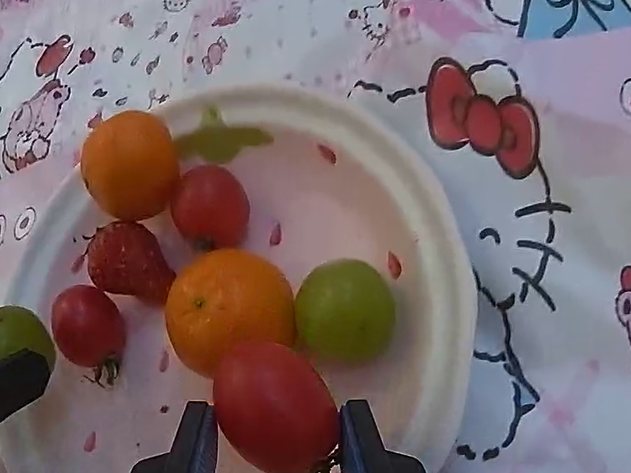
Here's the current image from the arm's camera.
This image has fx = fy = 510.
If the arm must grab whichever item is horizontally nearer the left edge of the image, which does it take, the red fruit at [125, 262] or the red tomato at [277, 414]?
(A) the red tomato (B) the red fruit
B
To tow the red fruit at [125, 262] further from the centre of the photo, which side of it should the rope be tied to, left or right?
(A) left (B) right
A
For which would a laser rangefinder at the camera measure a shorter light flight time: the red fruit at [125, 262] or the red tomato at [277, 414]?
(A) the red fruit (B) the red tomato
B
If the camera may only move in a straight line, which of the red tomato at [277, 414] or the red fruit at [125, 262] is the shorter trip to bump?
(A) the red tomato (B) the red fruit
A
